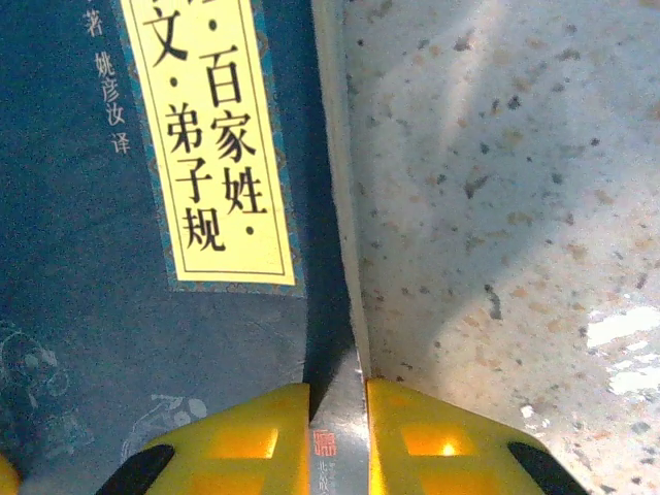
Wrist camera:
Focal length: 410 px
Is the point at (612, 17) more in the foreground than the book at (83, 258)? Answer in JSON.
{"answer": true}
